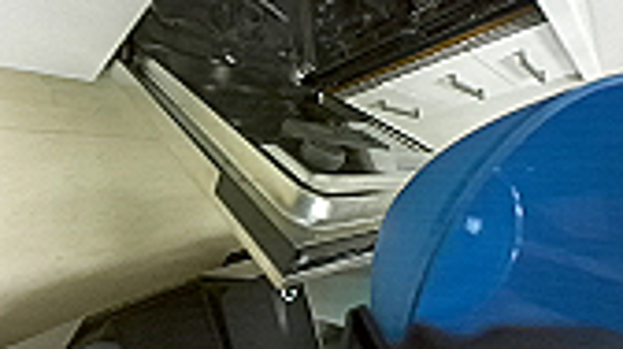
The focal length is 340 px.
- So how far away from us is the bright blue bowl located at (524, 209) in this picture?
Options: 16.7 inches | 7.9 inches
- 7.9 inches
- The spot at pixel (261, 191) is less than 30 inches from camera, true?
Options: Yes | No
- Yes
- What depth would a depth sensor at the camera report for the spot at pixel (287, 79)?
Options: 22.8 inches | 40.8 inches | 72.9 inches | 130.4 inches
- 40.8 inches
